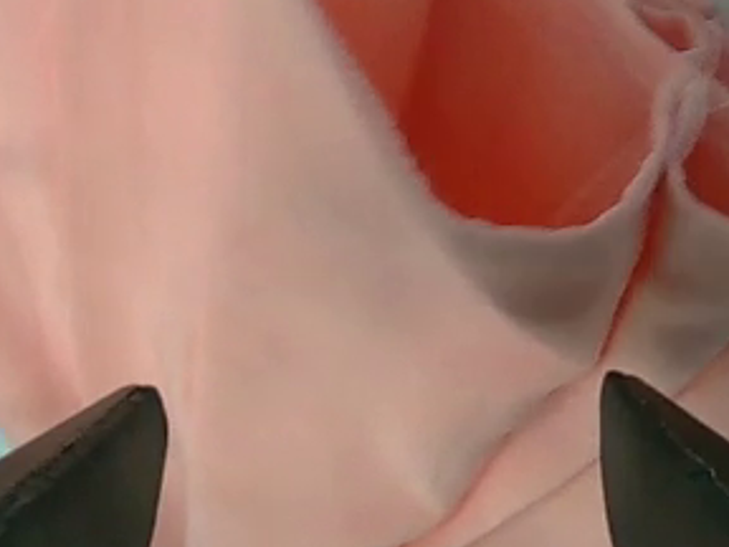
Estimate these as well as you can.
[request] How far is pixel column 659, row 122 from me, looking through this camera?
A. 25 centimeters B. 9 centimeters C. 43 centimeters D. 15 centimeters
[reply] D. 15 centimeters
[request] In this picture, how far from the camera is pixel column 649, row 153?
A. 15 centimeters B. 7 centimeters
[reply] A. 15 centimeters
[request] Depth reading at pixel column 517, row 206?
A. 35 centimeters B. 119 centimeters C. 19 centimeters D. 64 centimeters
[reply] C. 19 centimeters
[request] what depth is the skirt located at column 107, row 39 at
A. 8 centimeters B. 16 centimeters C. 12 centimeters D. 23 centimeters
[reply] D. 23 centimeters
